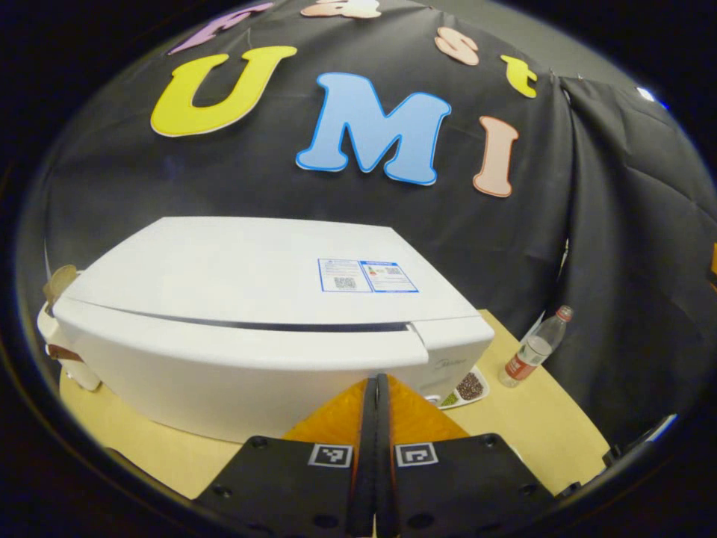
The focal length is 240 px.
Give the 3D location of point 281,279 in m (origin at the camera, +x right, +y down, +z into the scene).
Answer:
(-0.067, 0.010, 0.200)

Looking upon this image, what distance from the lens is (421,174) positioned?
0.55 m

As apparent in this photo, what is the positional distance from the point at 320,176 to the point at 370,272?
15.05 inches

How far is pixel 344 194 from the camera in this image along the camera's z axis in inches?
21.43

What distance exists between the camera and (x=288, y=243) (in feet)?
0.90

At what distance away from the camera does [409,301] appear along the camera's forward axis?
197 millimetres

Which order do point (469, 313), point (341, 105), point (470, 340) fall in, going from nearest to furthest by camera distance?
point (470, 340) < point (469, 313) < point (341, 105)

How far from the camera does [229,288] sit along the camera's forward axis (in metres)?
0.17

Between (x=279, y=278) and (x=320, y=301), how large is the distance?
48 mm

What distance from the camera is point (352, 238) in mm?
321

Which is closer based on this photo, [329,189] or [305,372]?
[305,372]

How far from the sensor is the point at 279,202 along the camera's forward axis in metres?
0.52

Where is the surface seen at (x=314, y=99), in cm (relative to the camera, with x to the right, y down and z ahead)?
(-10.8, -43.8, 40.4)

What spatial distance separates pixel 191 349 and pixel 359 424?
0.359ft

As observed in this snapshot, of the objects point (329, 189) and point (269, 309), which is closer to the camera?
point (269, 309)

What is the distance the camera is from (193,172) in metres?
0.41

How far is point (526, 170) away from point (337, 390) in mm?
865

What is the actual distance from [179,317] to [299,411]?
0.12 metres

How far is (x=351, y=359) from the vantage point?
0.438 ft

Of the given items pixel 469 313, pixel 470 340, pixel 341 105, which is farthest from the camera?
pixel 341 105

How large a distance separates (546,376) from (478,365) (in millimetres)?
210

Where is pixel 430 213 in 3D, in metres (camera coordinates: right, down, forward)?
(0.193, -0.172, 0.609)

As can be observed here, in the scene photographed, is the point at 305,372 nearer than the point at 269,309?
Yes
